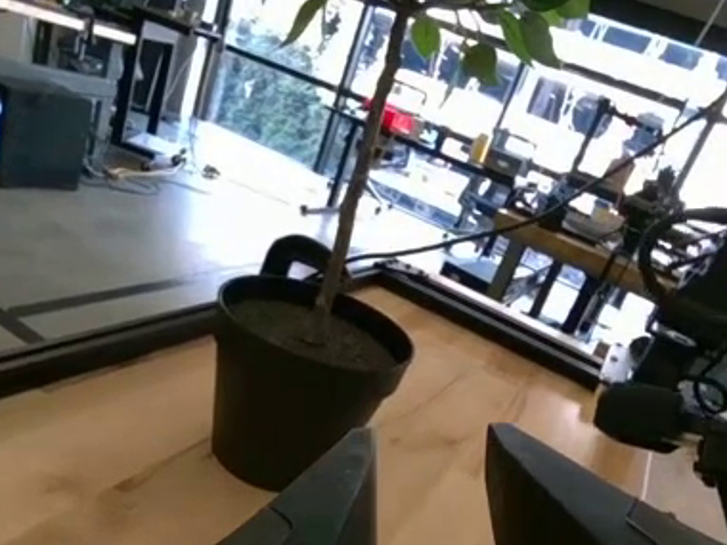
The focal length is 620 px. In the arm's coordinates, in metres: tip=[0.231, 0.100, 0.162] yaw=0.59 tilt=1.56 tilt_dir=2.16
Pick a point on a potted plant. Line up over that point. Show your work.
Potted plant: at (295, 398)
Going straight down, the gripper lands: below the image
Error right in the image ≈ -0.019 m
Error up in the image ≈ 0.203 m
Image right, in the arm's axes = (cos(yaw), sin(yaw)) = (cos(0.59), sin(0.59)) = (0.831, 0.556)
Image up, in the arm's axes = (-sin(yaw), cos(yaw)) = (-0.556, 0.831)
Move = error right × image right + error up × image up = -0.019 × (0.831, 0.556) + 0.203 × (-0.556, 0.831) = (-0.129, 0.158) m
New position = tip + move = (0.231, 0.100) + (-0.129, 0.158) = (0.102, 0.258) m
Distance to move = √((-0.129)² + 0.158²) = 0.204 m
Lined up to begin with (within 0.02 m)? 0.204 ≥ 0.02, so no
